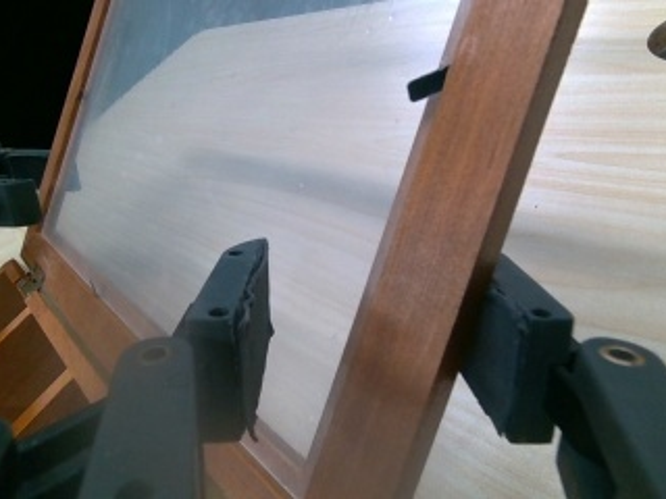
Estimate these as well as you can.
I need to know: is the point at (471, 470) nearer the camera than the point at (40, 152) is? yep
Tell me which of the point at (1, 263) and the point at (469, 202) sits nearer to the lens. the point at (469, 202)
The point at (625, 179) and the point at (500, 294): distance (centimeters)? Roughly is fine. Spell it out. fifteen centimetres
